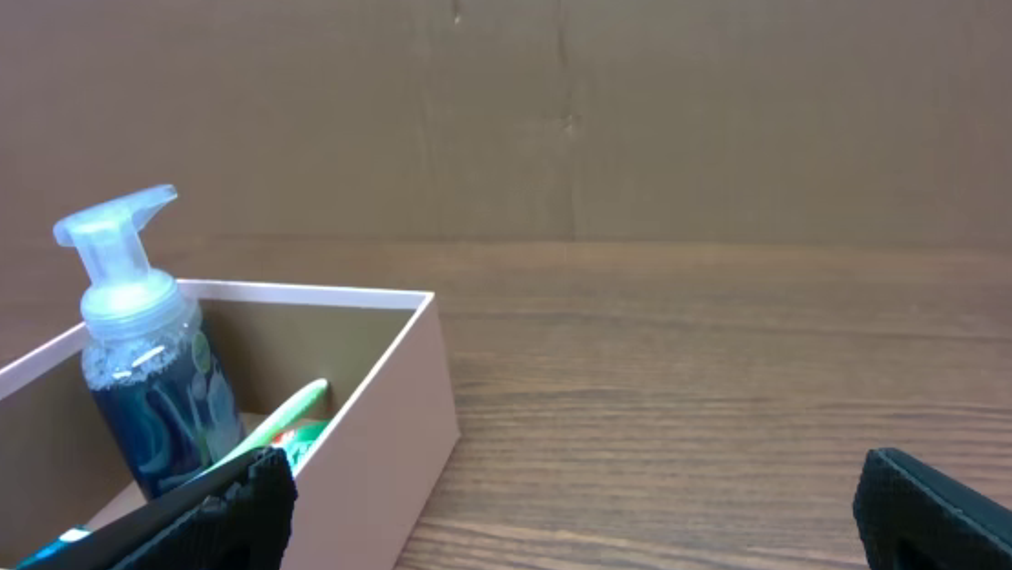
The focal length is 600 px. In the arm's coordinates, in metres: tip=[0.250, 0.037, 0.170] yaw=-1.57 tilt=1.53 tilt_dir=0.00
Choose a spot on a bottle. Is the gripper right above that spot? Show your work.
Bottle: pixel (152, 366)
Where the gripper would land: below the picture
Offset right in the picture ≈ -0.211 m
Offset up in the picture ≈ 0.167 m
Picture right, in the arm's axes = (cos(yaw), sin(yaw)) = (cos(-1.57), sin(-1.57)) = (0.001, -1.000)
Picture up, in the arm's axes = (-sin(yaw), cos(yaw)) = (1.000, 0.001)
Move = offset right * picture right + offset up * picture up = -0.211 * (0.001, -1.000) + 0.167 * (1.000, 0.001) = (0.167, 0.211) m
New position = tip + move = (0.250, 0.037) + (0.167, 0.211) = (0.417, 0.248) m
Length of the move = sqrt(0.167^2 + 0.211^2) = 0.269 m
Lined up (within 0.02 m)? 0.269 >= 0.02, so no
